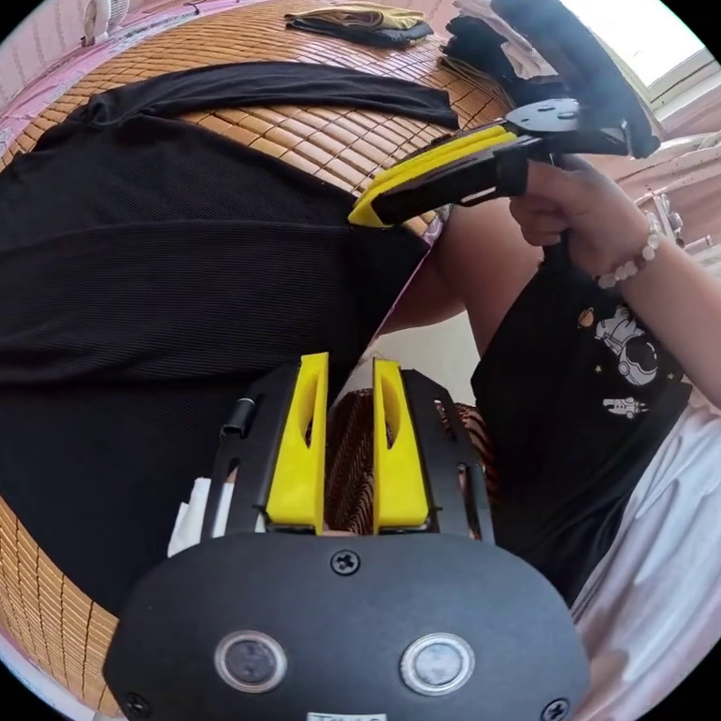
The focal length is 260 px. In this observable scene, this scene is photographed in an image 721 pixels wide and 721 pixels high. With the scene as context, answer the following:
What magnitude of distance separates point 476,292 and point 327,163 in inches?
7.83

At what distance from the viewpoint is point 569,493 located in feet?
0.50

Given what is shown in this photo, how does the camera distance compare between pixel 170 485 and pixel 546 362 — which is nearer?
pixel 170 485

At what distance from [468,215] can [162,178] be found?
1.007 ft

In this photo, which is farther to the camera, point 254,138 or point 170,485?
point 254,138

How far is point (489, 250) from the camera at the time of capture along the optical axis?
0.24 metres

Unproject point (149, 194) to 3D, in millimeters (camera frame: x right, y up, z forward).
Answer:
(-177, 138, 149)

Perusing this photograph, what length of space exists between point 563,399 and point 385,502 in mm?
190

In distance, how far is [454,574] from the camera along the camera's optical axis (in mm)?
43

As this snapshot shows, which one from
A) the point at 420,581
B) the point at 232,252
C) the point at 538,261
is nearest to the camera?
the point at 420,581

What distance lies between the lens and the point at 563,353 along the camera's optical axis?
0.18m

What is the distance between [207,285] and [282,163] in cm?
12.5

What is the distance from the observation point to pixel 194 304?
6.07 inches

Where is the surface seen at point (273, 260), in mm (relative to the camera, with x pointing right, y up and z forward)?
(-62, 71, 173)

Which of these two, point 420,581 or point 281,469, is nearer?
point 420,581

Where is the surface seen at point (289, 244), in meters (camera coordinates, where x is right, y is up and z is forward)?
(-0.052, 0.084, 0.177)

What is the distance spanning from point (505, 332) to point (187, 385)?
10.29 inches

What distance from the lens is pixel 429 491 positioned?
67 millimetres

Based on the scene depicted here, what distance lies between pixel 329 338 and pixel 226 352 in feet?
0.23

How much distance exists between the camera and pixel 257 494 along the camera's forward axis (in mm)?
62

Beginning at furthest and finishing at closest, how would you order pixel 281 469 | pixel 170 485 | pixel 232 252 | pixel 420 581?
pixel 232 252, pixel 170 485, pixel 281 469, pixel 420 581

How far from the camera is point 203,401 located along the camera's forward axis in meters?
0.15

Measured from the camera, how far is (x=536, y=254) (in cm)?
20.0
